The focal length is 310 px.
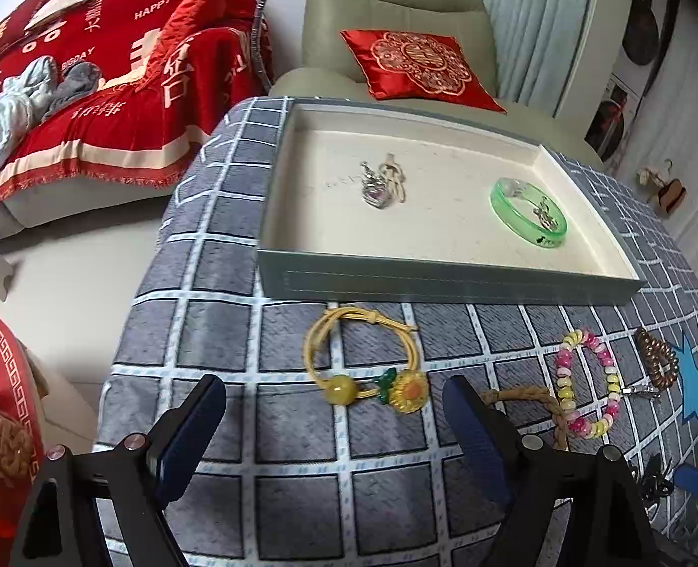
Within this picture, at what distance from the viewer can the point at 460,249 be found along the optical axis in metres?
0.191

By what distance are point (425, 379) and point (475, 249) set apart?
0.337 feet

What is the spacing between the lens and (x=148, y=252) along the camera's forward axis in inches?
33.69

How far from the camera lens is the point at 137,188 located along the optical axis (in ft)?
2.403

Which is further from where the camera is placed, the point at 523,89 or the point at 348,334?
the point at 523,89

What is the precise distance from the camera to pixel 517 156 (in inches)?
11.98

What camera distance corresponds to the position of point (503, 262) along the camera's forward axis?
0.190m

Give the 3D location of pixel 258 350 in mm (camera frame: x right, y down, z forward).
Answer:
(-42, 31, 137)

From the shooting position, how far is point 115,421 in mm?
98

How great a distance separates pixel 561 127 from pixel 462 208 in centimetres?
94.8

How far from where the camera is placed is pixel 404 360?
14.1 centimetres

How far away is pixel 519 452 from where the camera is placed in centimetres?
6.6

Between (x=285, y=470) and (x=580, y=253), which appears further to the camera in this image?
(x=580, y=253)

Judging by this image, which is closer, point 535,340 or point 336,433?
point 336,433

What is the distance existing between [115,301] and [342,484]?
0.950 metres

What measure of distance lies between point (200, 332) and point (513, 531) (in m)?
0.144

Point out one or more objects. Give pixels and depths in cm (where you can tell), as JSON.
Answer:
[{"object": "yellow sunflower hair tie", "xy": [365, 358]}, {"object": "red cushion", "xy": [409, 63], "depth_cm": 69.6}, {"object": "red-covered sofa", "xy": [110, 135], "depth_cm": 57.3}, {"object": "green bangle", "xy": [528, 211]}, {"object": "grey tray", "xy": [450, 284], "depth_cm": 15.1}]

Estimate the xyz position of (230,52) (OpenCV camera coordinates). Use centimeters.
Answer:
(-27.1, -55.5, 54.0)
